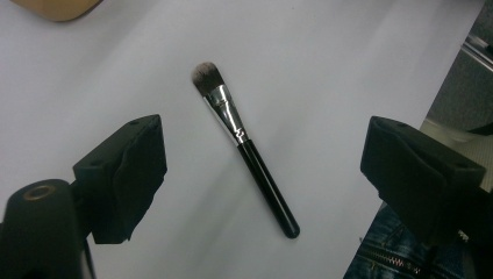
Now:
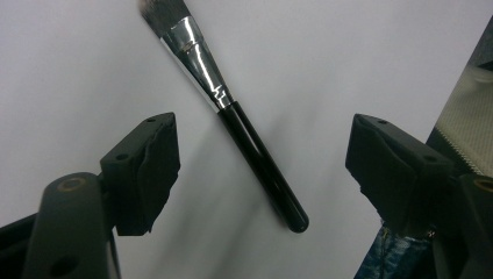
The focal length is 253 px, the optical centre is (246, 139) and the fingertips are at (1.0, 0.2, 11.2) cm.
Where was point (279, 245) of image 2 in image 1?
[274, 250]
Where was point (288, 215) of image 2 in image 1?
[284, 223]
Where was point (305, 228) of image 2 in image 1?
[297, 234]
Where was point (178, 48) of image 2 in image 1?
[215, 103]
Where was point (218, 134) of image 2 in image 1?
[236, 161]
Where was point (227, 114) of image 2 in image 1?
[244, 147]
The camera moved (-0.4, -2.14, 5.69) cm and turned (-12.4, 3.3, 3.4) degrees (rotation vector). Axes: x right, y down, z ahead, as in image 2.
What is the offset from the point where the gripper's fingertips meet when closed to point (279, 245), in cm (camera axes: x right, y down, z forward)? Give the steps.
Match in image 1: (274, 250)
Lens distortion: small
Without the rotation = (274, 250) rotated by (12.4, -3.3, -3.4) degrees = (262, 188)
Parallax in y = 188 - 245 = -57 px
Pixels from centre = 188 - 139 = 49 px
Depth = (focal length * move down - pixels from centre * move ahead) / parallax = (253 * (-2.14) - 49 * 5.69) / (-57) = (-541.42 - 278.81) / (-57) = -820.23 / (-57) = 14.4 cm
Right of the camera = (x - centre x) * depth / focal length = (279 - 246) * 14.4 / 253 = 1.9 cm
Down from the camera = (y - centre y) * depth / focal length = (245 - 139) * 14.4 / 253 = 6.0 cm
Offset = (right, down, depth) - fingertips = (1.9, 6.0, 14.4) - (1.0, 0.2, 11.2) = (0.9, 5.8, 3.2) cm
Would closing now pinch that exact spot? no
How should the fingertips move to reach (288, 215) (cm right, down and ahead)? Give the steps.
Match in image 1: (284, 223)
Lens distortion: small
Without the rotation = (284, 223) rotated by (12.4, -3.3, -3.4) degrees = (271, 163)
Parallax in y = 163 - 215 = -52 px
Pixels from centre = 163 - 139 = 24 px
Depth = (focal length * move down - pixels from centre * move ahead) / parallax = (253 * (-2.14) - 24 * 5.69) / (-52) = (-541.42 - 136.56) / (-52) = -677.98 / (-52) = 13.0 cm
Right of the camera = (x - centre x) * depth / focal length = (288 - 246) * 13.0 / 253 = 2.2 cm
Down from the camera = (y - centre y) * depth / focal length = (215 - 139) * 13.0 / 253 = 3.9 cm
Offset = (right, down, depth) - fingertips = (2.2, 3.9, 13.0) - (1.0, 0.2, 11.2) = (1.2, 3.7, 1.8) cm
Would closing now pinch that exact spot? no
